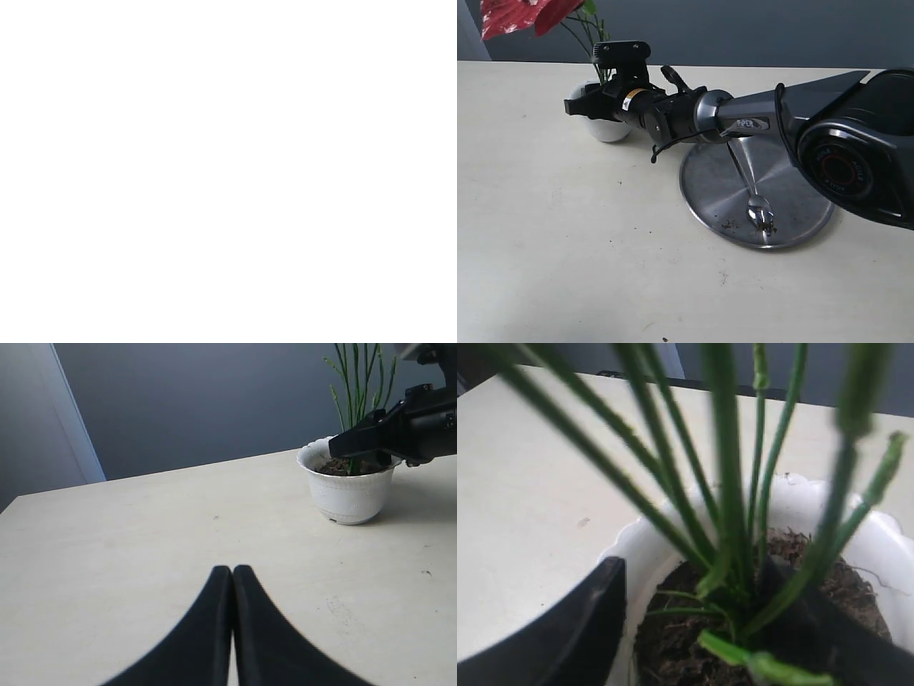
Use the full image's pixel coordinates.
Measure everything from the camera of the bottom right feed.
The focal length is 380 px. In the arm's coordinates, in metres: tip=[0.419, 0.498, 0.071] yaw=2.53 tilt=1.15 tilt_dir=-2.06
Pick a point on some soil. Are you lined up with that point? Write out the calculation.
Soil: pixel (795, 546)
Going straight down, the gripper lands at: (738, 674)
Gap right in the picture ≈ 0.034 m
Gap up in the picture ≈ 0.033 m
Picture right, in the arm's axes = (cos(yaw), sin(yaw)) = (cos(2.53), sin(2.53)) = (-0.819, 0.574)
Picture up, in the arm's axes = (-sin(yaw), cos(yaw)) = (-0.574, -0.819)
Move = gap right · picture right + gap up · picture up = 0.034 · (-0.819, 0.574) + 0.033 · (-0.574, -0.819) = (-0.047, -0.008) m
Target = tip + move = (0.419, 0.498) + (-0.047, -0.008) = (0.372, 0.490) m
Distance to move = √((-0.047)² + (-0.008)²) = 0.048 m
Lined up (within 0.02 m)? 0.048 ≥ 0.02, so no
